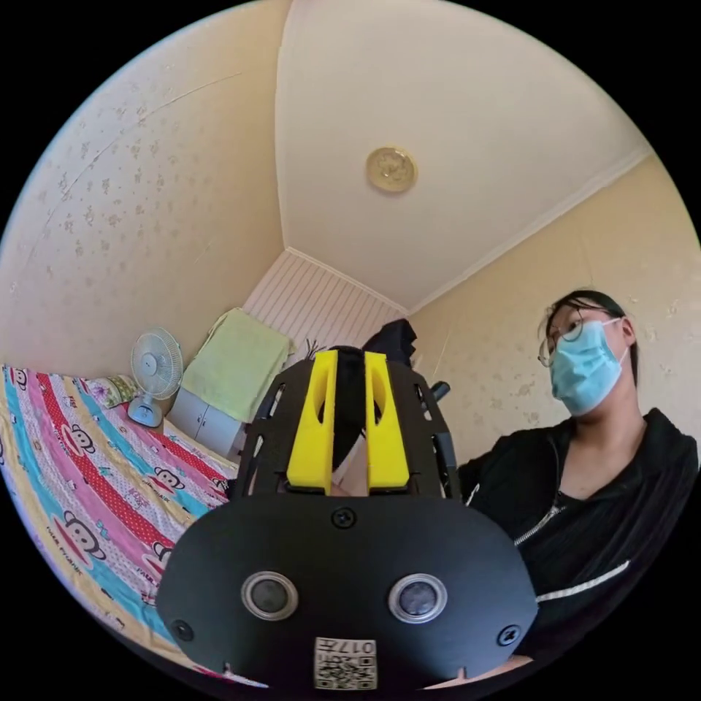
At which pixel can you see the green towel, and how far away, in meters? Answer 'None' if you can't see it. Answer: (238, 361), 2.20 m
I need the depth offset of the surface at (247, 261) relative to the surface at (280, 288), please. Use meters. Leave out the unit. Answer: -0.72
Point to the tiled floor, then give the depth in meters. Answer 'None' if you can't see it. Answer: None
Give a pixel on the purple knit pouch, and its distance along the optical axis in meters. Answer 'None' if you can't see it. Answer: None
